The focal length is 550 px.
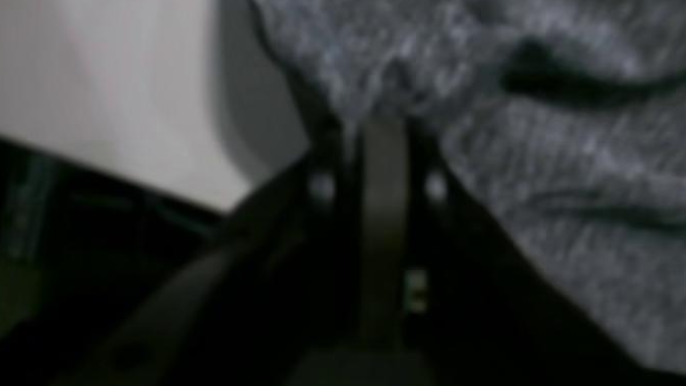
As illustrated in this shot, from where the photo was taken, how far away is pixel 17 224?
0.92 meters

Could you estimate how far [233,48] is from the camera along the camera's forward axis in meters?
0.12

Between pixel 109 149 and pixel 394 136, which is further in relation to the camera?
pixel 109 149

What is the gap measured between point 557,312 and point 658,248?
6.4 centimetres

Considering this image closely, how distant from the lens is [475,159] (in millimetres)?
116

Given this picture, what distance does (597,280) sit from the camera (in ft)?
0.38

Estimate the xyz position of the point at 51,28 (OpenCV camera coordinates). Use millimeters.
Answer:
(-66, -37, 127)

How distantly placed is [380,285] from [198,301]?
0.127ft

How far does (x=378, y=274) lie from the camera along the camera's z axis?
0.10 metres

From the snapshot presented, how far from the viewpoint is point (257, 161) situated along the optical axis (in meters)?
0.13

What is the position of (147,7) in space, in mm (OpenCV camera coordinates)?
(-44, -42, 125)

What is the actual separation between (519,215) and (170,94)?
82mm

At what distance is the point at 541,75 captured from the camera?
11.7cm

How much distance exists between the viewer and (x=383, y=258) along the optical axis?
99 millimetres

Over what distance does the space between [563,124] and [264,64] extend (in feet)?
0.22

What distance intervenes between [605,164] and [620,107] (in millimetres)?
13

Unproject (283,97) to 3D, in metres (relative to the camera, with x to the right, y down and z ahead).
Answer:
(-0.013, -0.022, 0.126)

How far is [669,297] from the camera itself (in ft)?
0.38

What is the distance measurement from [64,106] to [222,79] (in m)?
0.04
